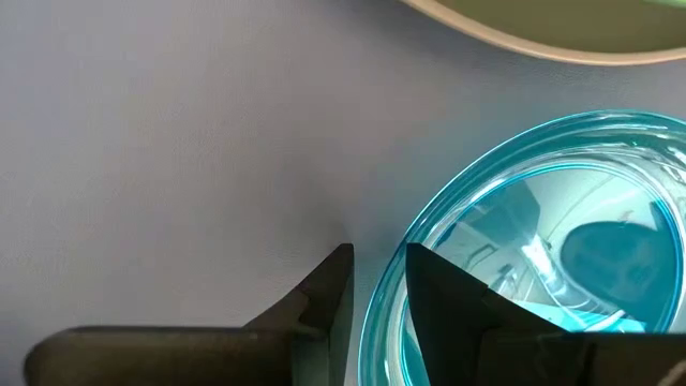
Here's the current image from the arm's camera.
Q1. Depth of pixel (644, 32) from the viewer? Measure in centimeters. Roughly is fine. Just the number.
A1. 10

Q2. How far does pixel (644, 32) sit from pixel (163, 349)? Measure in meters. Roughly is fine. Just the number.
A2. 0.14

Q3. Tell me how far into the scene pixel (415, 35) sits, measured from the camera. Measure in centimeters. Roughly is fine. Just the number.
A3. 10

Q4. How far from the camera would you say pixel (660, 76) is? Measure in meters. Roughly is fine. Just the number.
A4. 0.12

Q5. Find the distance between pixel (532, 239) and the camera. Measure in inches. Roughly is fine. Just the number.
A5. 5

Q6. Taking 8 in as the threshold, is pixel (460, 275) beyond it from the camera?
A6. Nope.

